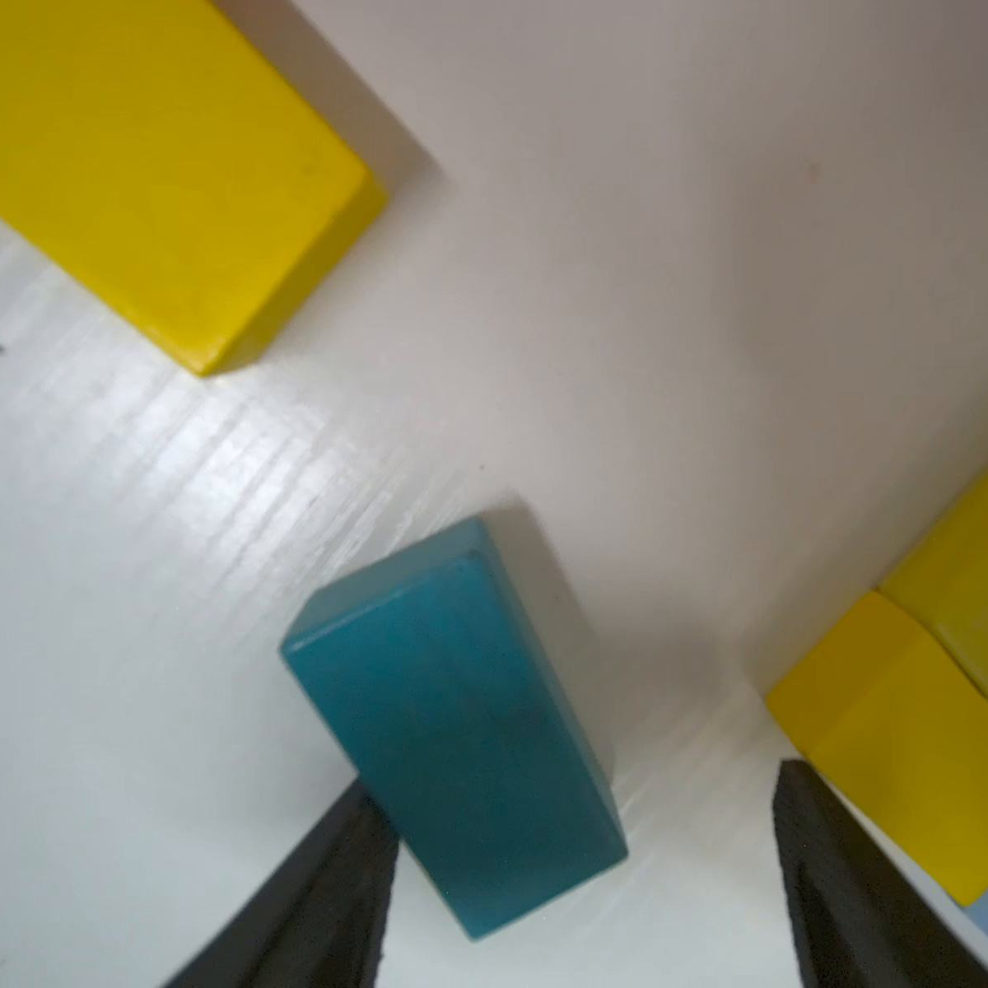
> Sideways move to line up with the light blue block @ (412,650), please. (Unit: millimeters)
left 23 mm
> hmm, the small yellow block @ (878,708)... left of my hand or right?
right
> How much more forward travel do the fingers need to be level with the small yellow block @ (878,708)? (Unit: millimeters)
approx. 9 mm
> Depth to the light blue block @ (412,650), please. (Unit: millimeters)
approx. 76 mm
